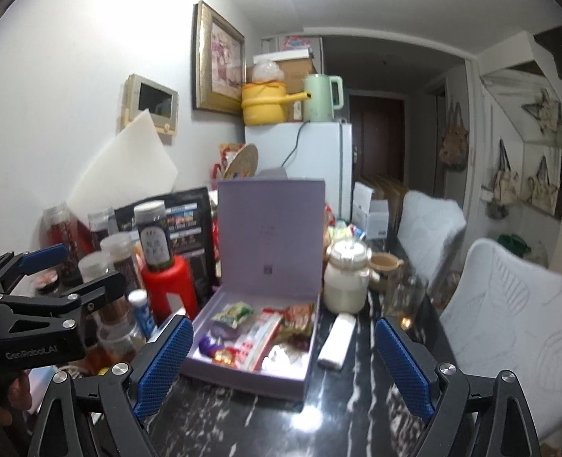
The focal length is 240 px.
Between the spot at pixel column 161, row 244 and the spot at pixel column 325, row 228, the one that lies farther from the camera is the spot at pixel column 325, row 228.
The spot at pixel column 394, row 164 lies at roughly 357.6cm from the camera.
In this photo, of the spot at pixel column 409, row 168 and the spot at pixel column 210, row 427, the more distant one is the spot at pixel column 409, row 168.
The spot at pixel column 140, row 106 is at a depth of 51.3cm.
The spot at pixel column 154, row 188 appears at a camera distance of 60.4cm.
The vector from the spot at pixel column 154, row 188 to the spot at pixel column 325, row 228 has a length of 47.1cm.
